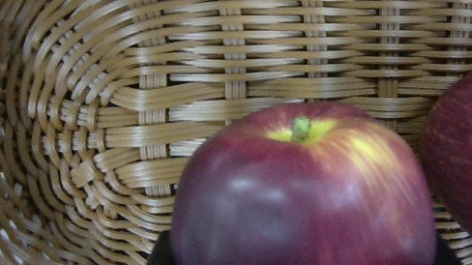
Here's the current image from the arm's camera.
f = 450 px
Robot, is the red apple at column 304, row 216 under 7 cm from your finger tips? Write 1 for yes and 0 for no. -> 1
